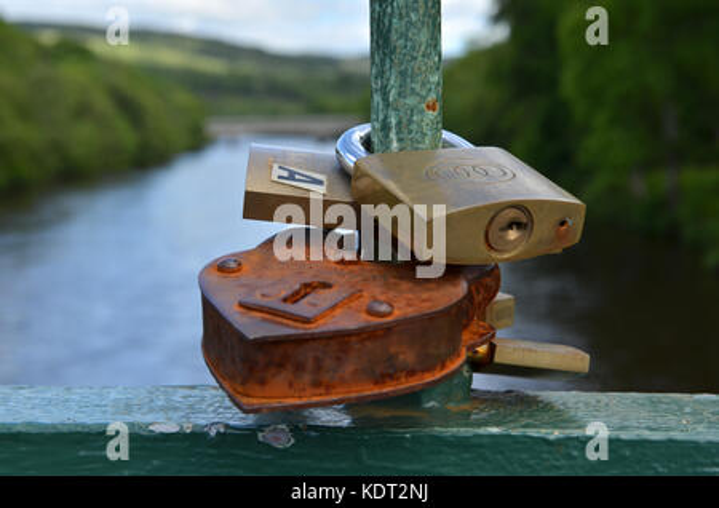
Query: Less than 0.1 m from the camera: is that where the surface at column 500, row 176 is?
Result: no
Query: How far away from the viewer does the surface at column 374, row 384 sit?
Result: Estimated at 0.305 m.
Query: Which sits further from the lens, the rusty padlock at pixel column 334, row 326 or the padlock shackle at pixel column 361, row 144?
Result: I'd go with the padlock shackle.
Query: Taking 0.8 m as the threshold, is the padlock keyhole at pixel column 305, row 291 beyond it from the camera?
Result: no
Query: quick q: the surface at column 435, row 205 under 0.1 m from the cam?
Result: no
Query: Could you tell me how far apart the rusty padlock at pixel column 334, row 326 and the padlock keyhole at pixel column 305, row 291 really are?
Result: roughly 0.019 m
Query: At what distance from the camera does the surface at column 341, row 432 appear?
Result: The depth is 0.330 m.
